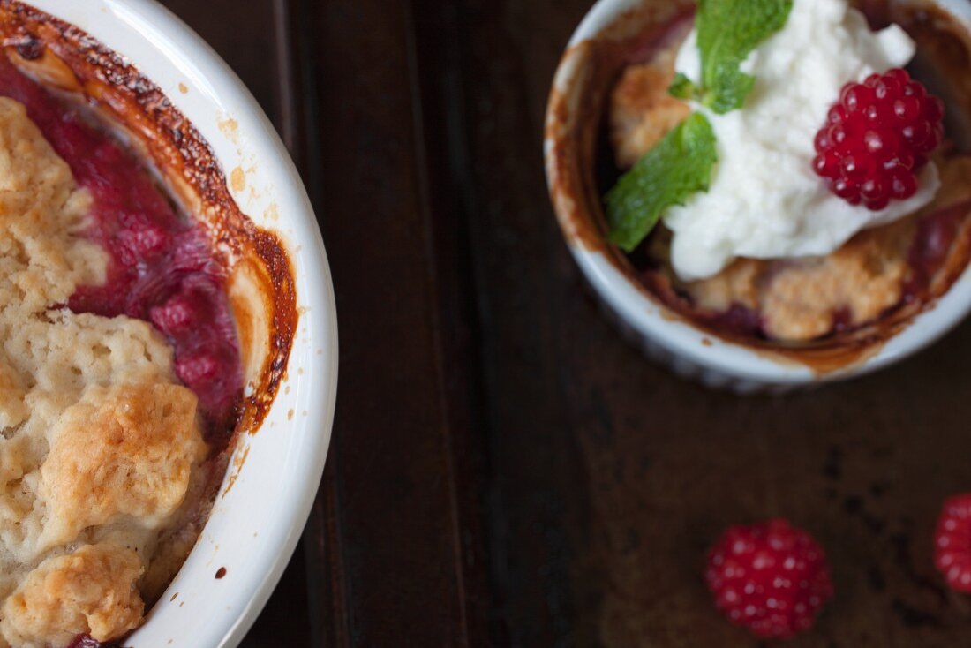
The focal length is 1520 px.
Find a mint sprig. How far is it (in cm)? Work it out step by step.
Pixel: (661, 181)
Endpoints: (610, 239), (711, 124)
Span in the image = √((711 - 610)² + (239 - 124)²) = 153 px
Actual span ≈ 2.4 cm
Depth = focal length × actual span / span in the image = 1520 × 2.4 / 153 = 23.8 cm
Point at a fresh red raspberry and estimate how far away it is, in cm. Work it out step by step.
Pixel: (879, 139)
Endpoints: (839, 196), (918, 81)
Span in the image = √((918 - 839)² + (196 - 81)²) = 140 px
Actual span ≈ 2.1 cm
Depth = focal length × actual span / span in the image = 1520 × 2.1 / 140 = 22.8 cm
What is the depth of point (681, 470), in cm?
26.1
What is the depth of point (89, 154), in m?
0.209
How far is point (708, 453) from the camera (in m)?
0.262
